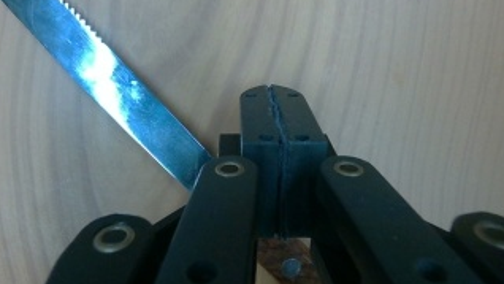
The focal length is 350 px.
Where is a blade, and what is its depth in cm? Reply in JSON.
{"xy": [62, 30], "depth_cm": 11.1}
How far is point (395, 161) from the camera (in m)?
0.117
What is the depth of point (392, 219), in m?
0.060
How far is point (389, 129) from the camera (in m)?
0.116
